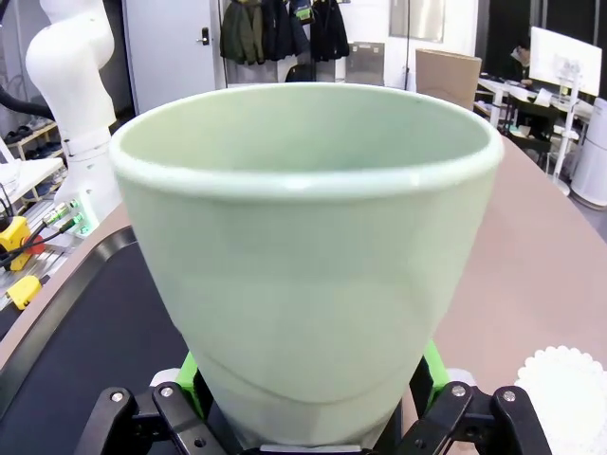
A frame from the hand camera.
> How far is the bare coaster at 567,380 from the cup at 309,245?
236 millimetres
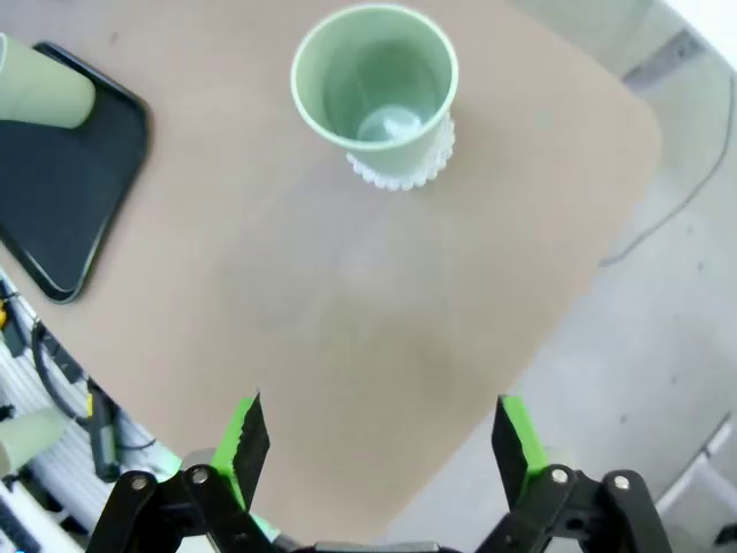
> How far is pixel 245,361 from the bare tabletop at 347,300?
119 millimetres
